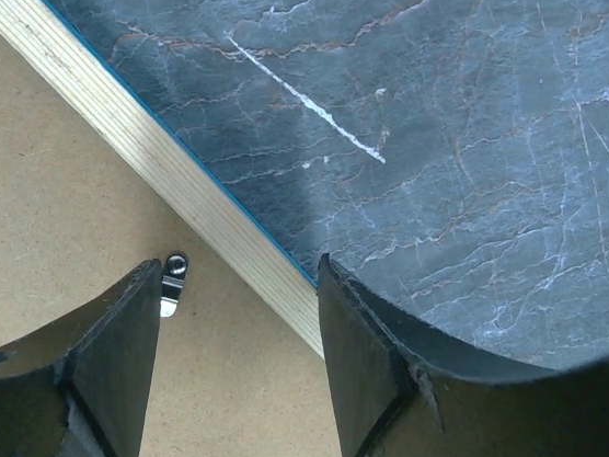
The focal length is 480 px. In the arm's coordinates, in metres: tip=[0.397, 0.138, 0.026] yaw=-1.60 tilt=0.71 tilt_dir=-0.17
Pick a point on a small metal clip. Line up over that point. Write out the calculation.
Small metal clip: pixel (176, 263)
Going straight down, the gripper lands at: (237, 265)
Gap right in the picture ≈ -0.019 m
Gap up in the picture ≈ 0.000 m
Picture right, in the arm's axes = (cos(yaw), sin(yaw)) = (cos(-1.60), sin(-1.60)) = (-0.029, -1.000)
Picture up, in the arm's axes = (-sin(yaw), cos(yaw)) = (1.000, -0.029)
Move = gap right * picture right + gap up * picture up = -0.019 * (-0.029, -1.000) + 0.000 * (1.000, -0.029) = (0.001, 0.019) m
Target = tip + move = (0.397, 0.138) + (0.001, 0.019) = (0.398, 0.157) m
Length of the move = sqrt(0.001^2 + 0.019^2) = 0.019 m
Lined up already (within 0.02 m)? 0.019 < 0.02, so yes
